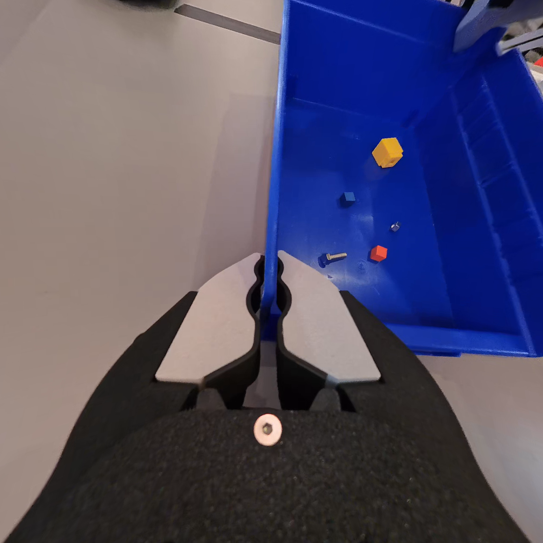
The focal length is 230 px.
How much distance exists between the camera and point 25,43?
0.224 meters

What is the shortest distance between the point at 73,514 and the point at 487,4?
13.54 inches

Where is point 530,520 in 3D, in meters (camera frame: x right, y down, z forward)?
(0.199, 0.191, 0.175)

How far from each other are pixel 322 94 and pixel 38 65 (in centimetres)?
28.9

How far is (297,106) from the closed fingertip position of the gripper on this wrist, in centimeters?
22.6

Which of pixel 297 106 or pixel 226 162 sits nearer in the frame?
pixel 226 162

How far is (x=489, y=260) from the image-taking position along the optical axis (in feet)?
0.633

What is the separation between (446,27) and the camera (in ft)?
0.695

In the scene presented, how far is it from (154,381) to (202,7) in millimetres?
443

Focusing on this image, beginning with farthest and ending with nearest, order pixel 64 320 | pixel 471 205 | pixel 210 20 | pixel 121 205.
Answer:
pixel 210 20 > pixel 471 205 > pixel 121 205 > pixel 64 320

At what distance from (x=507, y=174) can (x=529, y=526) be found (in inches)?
10.83

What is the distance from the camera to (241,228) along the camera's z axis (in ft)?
0.676

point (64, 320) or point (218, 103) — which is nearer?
point (64, 320)

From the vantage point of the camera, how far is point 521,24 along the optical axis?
0.254 m

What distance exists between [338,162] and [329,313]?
223 millimetres

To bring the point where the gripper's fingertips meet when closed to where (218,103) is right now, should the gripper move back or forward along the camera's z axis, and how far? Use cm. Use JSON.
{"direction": "forward", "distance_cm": 10.6}

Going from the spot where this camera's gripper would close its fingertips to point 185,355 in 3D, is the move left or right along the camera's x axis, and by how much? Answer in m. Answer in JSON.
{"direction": "left", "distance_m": 0.025}

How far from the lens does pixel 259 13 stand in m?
0.316

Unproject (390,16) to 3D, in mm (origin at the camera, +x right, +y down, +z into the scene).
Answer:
(108, -232, 208)

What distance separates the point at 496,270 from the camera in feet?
0.615

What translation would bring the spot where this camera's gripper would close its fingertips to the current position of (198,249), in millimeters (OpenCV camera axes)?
(-60, -8, 49)

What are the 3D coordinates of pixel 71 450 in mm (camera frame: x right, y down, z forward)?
(-43, 39, 49)

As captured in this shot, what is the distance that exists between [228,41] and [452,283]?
383 millimetres

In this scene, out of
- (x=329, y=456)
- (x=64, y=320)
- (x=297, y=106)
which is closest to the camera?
(x=329, y=456)

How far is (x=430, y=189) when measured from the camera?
10.18 inches

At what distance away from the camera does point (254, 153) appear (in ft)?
0.777

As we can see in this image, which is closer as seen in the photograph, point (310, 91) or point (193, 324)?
point (193, 324)
